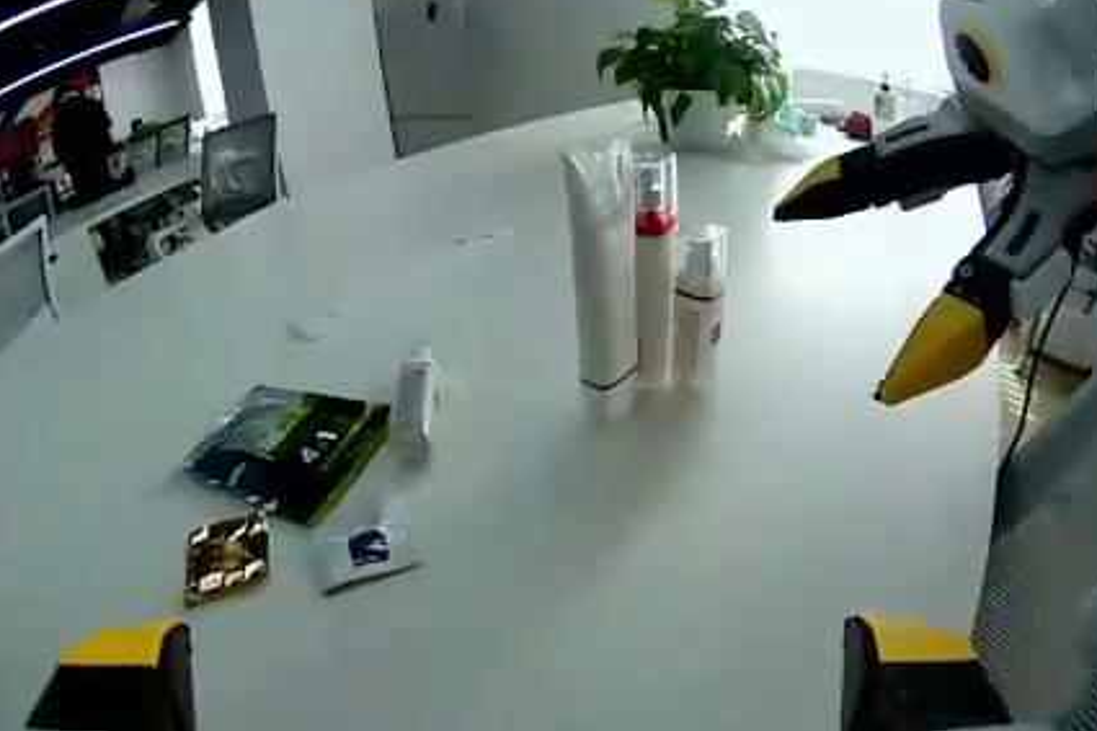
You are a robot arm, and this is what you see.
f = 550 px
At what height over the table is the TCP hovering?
12.9 centimeters

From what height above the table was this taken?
24.3 centimeters

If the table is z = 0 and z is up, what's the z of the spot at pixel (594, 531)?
0.0 centimeters

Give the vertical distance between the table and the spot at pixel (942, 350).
15.1 centimeters

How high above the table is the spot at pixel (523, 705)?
0.0 centimeters

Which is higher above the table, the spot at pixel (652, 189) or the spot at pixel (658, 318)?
The spot at pixel (652, 189)

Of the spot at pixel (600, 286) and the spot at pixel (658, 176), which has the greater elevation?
The spot at pixel (658, 176)

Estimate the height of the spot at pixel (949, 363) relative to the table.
14.7 centimeters

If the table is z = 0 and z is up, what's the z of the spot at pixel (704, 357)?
3.7 centimeters

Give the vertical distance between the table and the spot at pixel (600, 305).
9.2 centimeters

